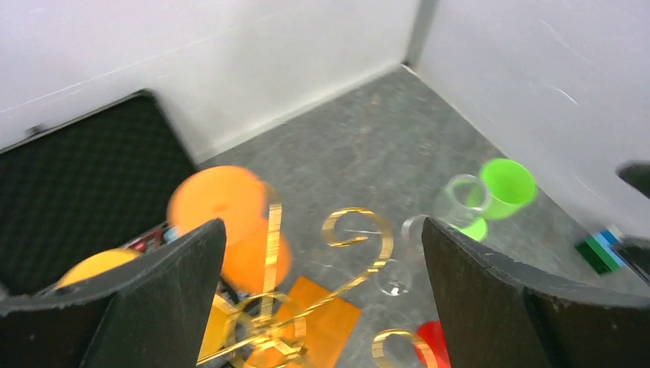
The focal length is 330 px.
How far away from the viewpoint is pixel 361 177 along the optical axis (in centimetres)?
69.5

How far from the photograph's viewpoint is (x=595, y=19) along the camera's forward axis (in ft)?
1.672

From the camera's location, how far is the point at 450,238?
11.6cm

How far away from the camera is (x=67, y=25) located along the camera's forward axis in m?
0.429

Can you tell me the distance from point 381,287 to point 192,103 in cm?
48.3

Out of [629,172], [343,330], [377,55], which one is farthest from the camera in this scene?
[377,55]

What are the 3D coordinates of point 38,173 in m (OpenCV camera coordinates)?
(-0.424, -0.015, 0.495)

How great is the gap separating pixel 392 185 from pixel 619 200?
42.1 cm

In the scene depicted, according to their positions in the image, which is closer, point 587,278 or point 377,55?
point 587,278

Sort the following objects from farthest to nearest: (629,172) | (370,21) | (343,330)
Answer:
1. (370,21)
2. (343,330)
3. (629,172)

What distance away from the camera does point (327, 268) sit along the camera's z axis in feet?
1.962

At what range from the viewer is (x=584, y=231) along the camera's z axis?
2.110 feet

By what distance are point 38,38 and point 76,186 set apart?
0.700 ft

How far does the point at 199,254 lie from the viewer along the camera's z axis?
11.8 cm

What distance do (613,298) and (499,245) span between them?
63.4cm

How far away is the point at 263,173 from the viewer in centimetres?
69.3

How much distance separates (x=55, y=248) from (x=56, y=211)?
0.196 ft

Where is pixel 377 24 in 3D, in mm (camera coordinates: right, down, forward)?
(117, -355, 737)

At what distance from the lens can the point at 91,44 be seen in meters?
0.459

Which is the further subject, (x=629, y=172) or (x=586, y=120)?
(x=586, y=120)

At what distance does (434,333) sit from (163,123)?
0.562m

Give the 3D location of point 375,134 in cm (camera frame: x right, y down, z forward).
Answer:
(11.5, -11.1, 75.0)

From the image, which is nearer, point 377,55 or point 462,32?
point 462,32
